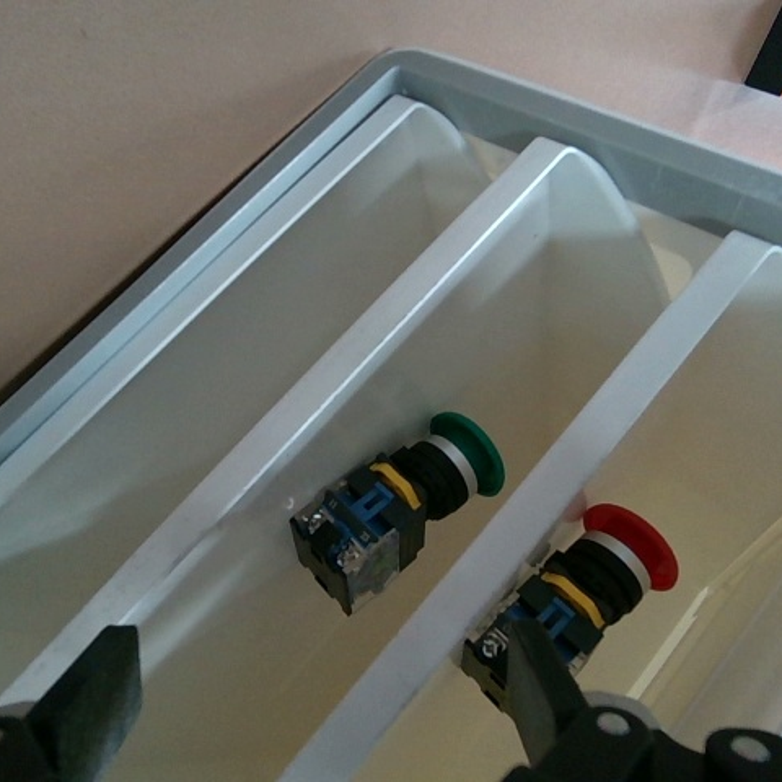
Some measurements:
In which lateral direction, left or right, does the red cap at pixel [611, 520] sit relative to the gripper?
Right
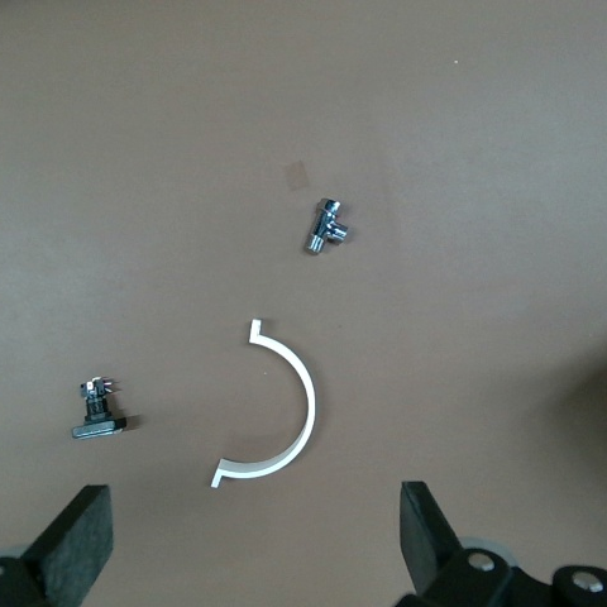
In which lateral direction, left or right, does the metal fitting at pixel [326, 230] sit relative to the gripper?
Right
